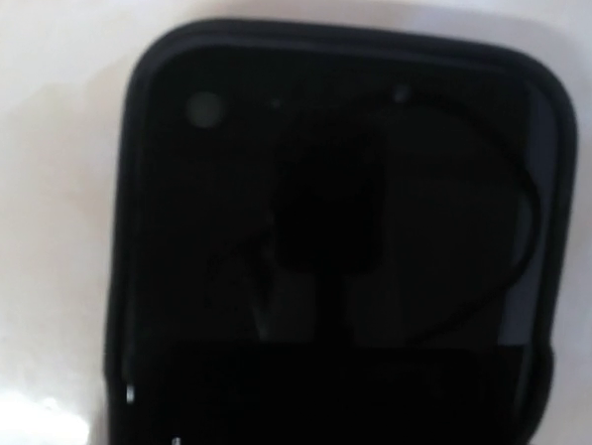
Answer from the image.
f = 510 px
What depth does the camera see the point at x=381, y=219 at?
8.3 centimetres
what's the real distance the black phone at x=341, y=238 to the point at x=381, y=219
0.7 centimetres
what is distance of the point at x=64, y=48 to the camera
9.2 centimetres
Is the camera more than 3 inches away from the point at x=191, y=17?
yep
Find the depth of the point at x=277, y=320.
8.5 centimetres
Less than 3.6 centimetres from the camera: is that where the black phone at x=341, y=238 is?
nope
